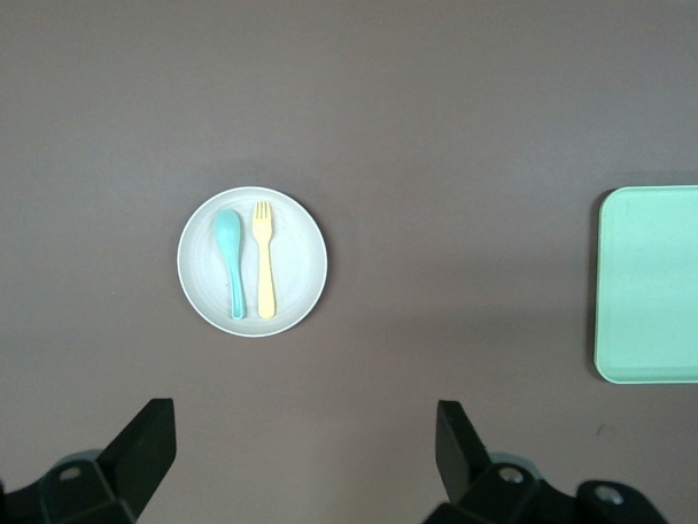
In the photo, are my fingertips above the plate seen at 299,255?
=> No.
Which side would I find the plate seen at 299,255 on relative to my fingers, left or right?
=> Left.
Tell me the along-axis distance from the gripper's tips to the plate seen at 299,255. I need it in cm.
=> Approximately 44.1 cm.
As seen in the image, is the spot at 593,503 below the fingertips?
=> Yes.
